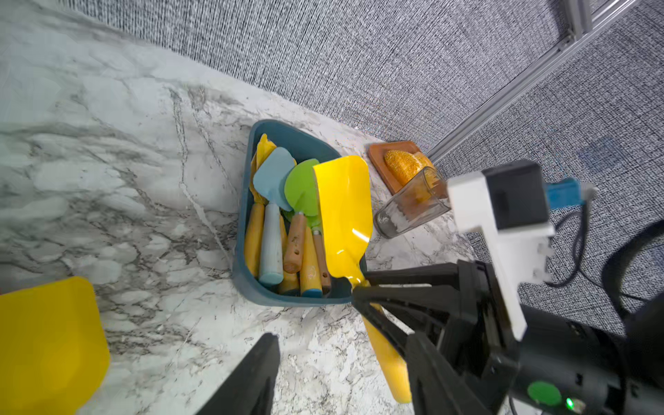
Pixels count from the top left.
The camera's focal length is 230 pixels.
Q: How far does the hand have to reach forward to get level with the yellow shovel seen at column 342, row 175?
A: About 11.3 centimeters
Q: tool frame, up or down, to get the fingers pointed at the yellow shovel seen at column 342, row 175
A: Up
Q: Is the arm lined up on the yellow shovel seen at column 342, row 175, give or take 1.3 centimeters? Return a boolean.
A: False
